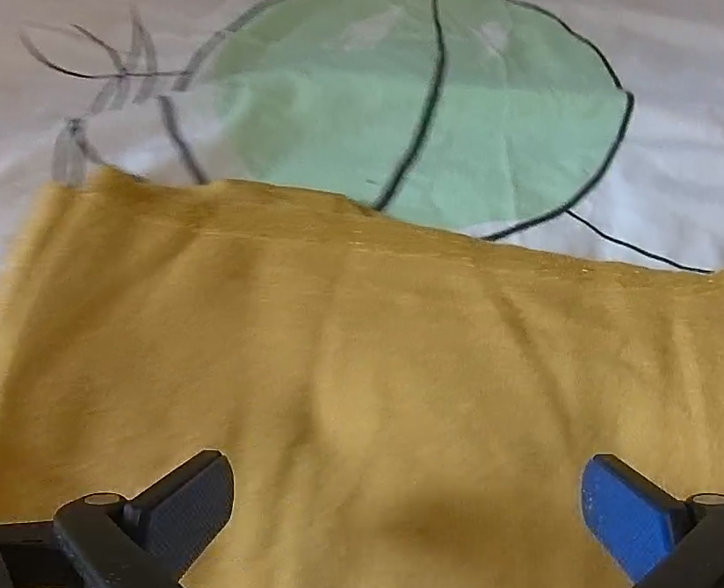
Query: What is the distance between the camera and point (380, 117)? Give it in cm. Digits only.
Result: 30.3
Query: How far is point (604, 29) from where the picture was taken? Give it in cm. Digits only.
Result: 38.2
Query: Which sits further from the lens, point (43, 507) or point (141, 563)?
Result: point (43, 507)
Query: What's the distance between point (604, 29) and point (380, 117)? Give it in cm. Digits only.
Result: 18.8
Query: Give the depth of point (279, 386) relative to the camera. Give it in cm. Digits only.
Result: 19.8
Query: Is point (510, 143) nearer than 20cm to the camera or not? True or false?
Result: false
